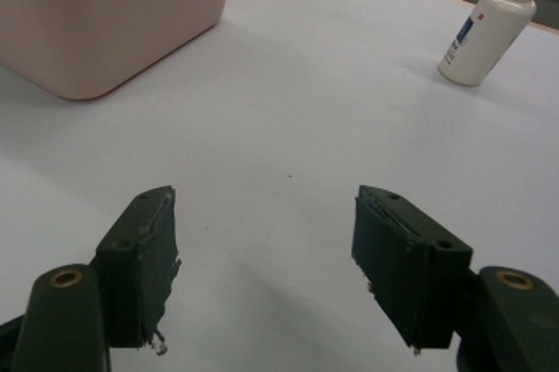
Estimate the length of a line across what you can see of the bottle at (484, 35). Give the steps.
Actual size: about 3.0 cm
Edge pixels: (465, 21), (505, 51)
Apparent size = sqrt((505 - 465)^2 + (51 - 21)^2) = 50 px
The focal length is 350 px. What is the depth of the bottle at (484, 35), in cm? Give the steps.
Distance from the camera = focal length * actual size / apparent size = 350 * 3.0 / 50 = 21.0 cm
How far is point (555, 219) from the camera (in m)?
0.171
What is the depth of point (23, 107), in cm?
18.0
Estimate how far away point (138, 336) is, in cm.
7.0
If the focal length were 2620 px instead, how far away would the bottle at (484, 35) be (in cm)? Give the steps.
Distance from the camera = focal length * actual size / apparent size = 2620 * 3.0 / 50 = 157.2 cm
